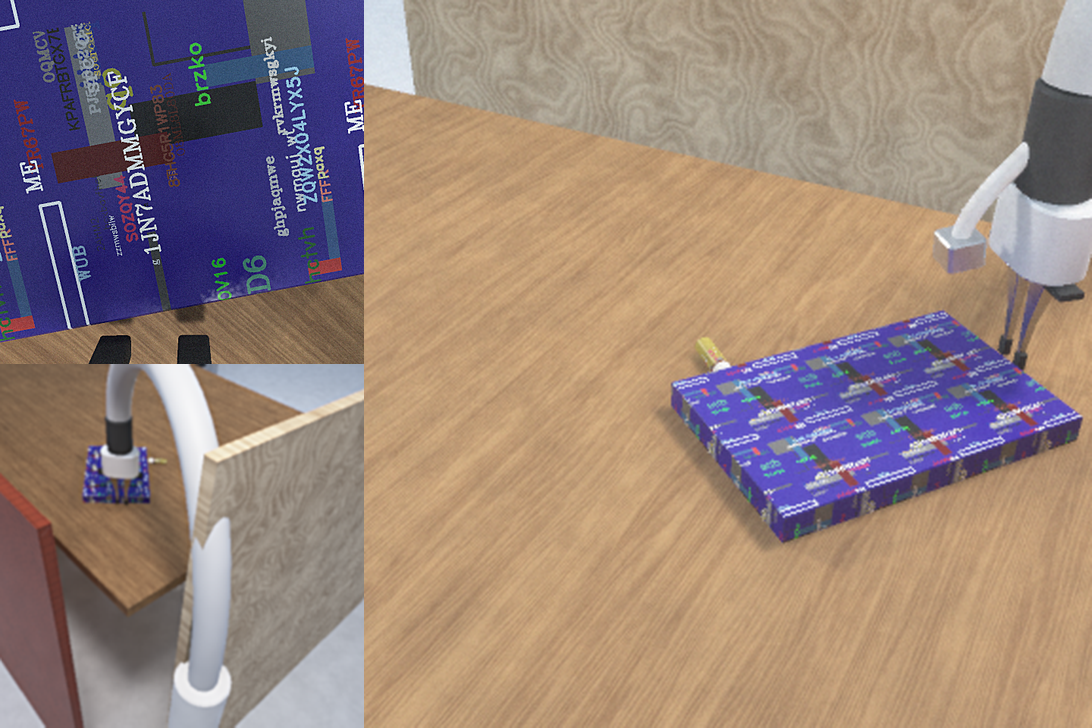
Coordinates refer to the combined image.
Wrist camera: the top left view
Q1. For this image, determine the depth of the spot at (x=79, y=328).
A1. 10.3cm.

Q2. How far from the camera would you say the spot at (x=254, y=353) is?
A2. About 10.3cm.

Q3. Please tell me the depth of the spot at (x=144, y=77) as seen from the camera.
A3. I'd say 7.2cm.

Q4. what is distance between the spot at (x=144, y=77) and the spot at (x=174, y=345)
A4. My estimate is 8.1cm.

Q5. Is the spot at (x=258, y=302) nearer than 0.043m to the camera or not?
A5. nope

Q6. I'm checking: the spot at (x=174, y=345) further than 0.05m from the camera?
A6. yep

